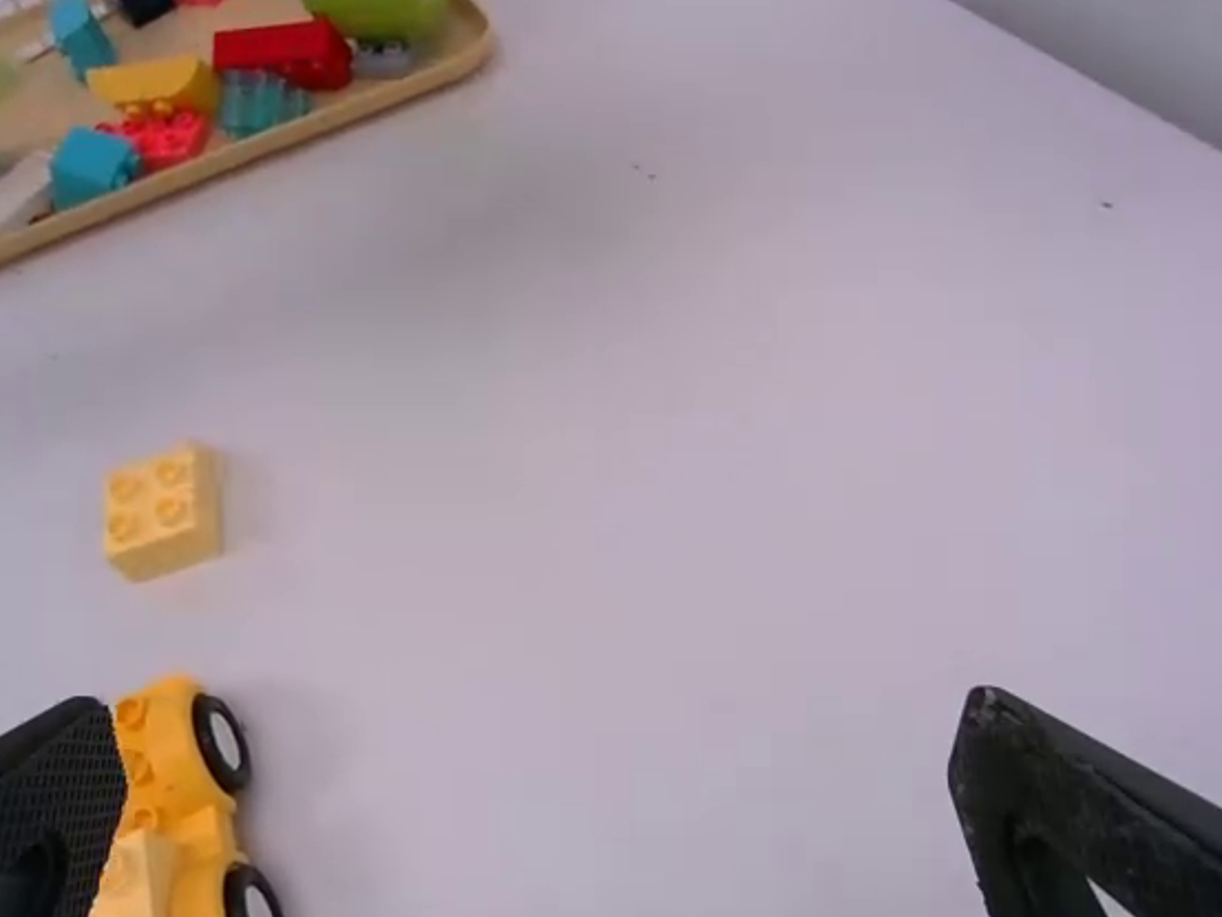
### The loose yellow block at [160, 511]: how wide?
1.5 in.

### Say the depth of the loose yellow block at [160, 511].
11.0 in.

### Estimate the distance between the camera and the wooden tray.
17.2 in.

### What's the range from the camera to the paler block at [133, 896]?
7.5 in.

